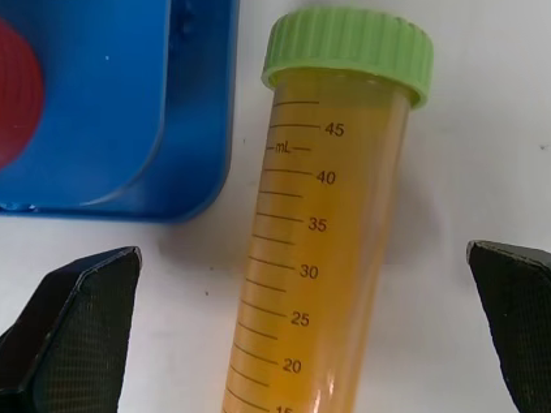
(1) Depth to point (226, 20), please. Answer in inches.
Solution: 5.0 in
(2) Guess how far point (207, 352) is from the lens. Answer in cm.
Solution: 12.8 cm
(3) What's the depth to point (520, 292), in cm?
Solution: 8.6 cm
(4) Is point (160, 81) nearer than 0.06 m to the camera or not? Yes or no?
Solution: no
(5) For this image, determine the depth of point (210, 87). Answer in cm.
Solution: 12.7 cm
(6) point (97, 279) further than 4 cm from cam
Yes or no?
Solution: yes
